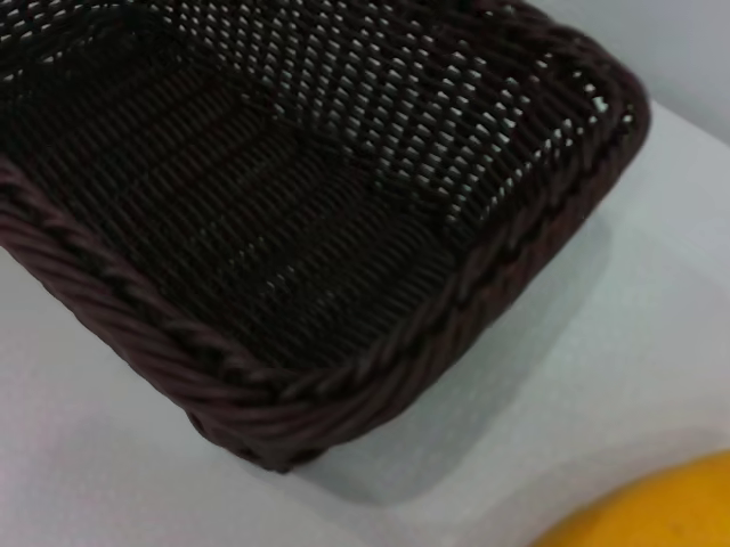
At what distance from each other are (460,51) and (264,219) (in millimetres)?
129

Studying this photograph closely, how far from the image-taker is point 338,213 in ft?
1.214

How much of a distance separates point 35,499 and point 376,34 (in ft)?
0.851

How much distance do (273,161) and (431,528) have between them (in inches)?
8.32

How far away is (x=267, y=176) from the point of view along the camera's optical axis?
1.245ft

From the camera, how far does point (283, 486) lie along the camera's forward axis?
292mm

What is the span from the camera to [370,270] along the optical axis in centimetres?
35.0

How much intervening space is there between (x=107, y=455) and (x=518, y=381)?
0.611 ft

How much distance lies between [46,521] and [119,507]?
2.8 cm

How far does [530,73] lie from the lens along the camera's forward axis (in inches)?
12.47

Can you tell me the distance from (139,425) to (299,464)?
7.2 cm

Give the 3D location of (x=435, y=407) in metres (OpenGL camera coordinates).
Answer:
(0.029, -0.061, -0.318)

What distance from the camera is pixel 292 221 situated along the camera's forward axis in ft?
1.192

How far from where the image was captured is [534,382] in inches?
13.02

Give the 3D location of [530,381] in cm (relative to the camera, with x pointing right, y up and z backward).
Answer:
(7.6, -5.1, -33.1)

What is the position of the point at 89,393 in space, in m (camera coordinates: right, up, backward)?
(-0.125, -0.053, -0.308)

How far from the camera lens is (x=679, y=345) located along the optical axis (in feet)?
1.145

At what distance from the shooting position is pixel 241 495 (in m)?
0.288
